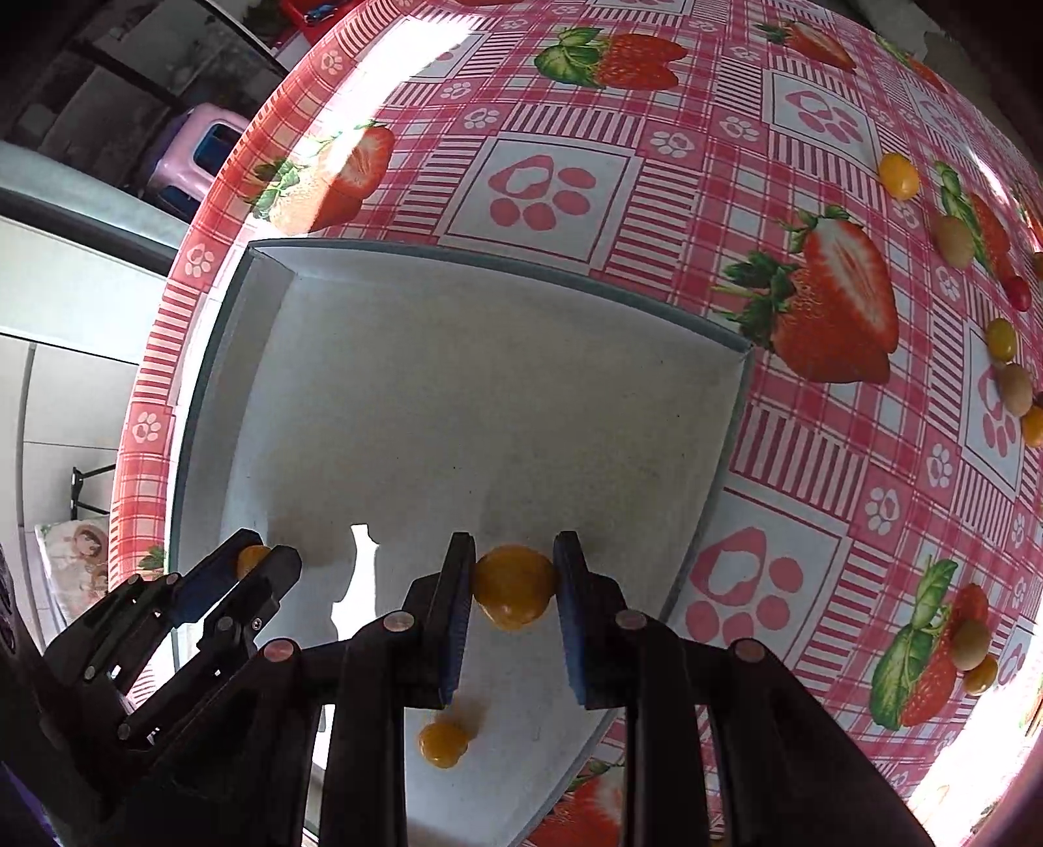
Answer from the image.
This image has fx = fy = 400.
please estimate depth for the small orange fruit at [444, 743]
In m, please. 0.121m.
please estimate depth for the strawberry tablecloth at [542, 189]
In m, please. 0.145m.
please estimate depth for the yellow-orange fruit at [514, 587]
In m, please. 0.108m.
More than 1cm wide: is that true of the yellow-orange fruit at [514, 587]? Yep.
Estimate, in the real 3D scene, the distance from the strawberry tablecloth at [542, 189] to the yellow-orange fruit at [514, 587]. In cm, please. 15.3cm.
